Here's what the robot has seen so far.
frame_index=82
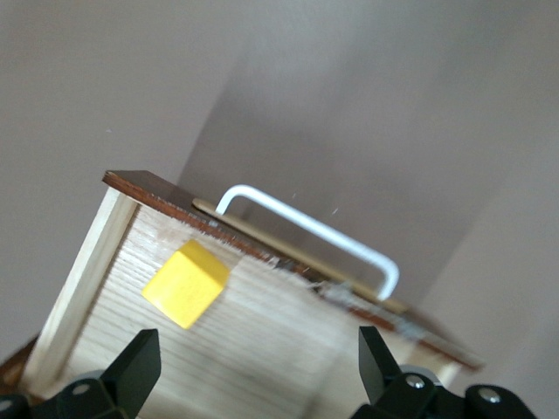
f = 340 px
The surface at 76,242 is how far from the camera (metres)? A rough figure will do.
0.43

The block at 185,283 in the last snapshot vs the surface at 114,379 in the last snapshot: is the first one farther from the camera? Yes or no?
Yes

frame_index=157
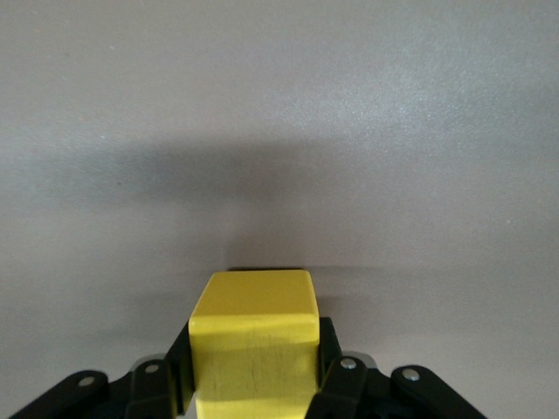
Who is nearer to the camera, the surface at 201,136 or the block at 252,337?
block at 252,337

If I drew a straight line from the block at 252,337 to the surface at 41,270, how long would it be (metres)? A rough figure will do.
0.14

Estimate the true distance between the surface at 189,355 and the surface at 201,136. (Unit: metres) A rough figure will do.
0.10

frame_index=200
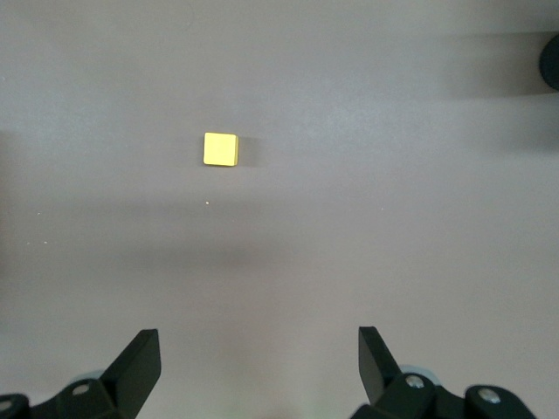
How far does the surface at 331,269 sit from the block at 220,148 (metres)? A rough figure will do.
0.29

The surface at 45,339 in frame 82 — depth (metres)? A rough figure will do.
0.28

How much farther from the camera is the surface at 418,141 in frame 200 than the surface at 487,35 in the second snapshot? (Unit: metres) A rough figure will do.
0.43

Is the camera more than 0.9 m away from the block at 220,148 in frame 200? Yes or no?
No

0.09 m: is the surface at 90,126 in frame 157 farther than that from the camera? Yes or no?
Yes

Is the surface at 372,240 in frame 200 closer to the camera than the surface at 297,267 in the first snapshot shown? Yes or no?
No

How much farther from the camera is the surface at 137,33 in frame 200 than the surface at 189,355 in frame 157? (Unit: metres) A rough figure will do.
0.43

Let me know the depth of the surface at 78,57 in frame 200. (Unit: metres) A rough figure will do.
0.57

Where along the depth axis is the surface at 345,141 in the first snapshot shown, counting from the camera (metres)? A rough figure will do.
0.40

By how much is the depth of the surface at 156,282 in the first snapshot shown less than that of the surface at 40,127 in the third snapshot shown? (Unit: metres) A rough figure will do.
0.32

